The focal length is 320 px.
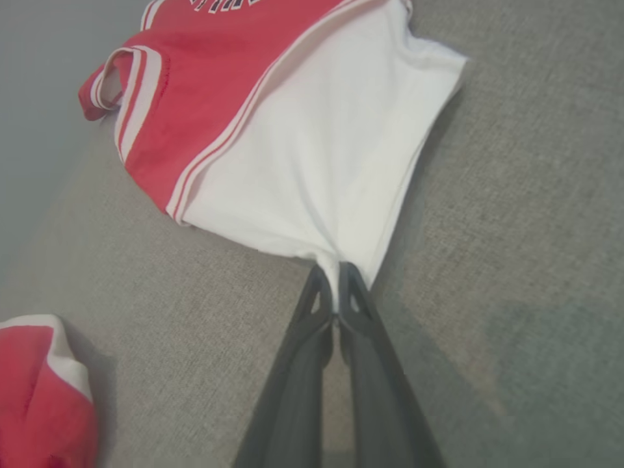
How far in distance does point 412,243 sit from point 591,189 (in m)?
0.063

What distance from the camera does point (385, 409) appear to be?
0.190 ft

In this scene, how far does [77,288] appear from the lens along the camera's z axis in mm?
216

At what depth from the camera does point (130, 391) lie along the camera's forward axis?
160 mm

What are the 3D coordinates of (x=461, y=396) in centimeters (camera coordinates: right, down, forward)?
(5.0, 5.4, 9.9)

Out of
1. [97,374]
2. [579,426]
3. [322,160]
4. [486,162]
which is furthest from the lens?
[97,374]

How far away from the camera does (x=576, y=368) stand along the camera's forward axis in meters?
0.089

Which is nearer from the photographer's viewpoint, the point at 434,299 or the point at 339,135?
the point at 434,299

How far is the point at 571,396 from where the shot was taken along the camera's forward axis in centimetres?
8.8

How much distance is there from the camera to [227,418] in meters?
0.131

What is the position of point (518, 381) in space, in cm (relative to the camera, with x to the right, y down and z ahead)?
(6.7, 4.8, 9.4)

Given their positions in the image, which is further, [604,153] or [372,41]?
[372,41]

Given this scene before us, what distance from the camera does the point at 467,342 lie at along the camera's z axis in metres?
0.103

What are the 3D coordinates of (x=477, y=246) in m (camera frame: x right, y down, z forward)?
(0.059, 0.004, 0.110)

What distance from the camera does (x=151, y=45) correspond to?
0.228 m

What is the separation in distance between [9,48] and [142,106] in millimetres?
412

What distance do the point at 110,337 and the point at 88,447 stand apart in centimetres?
5.4

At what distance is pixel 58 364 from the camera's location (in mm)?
155

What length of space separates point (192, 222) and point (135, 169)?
64 millimetres

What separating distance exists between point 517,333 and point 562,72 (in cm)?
10.0

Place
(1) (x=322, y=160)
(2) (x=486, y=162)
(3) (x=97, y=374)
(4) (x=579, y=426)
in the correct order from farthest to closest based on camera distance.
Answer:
(3) (x=97, y=374), (1) (x=322, y=160), (2) (x=486, y=162), (4) (x=579, y=426)

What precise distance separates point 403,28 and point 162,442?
213 millimetres

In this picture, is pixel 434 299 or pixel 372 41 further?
pixel 372 41
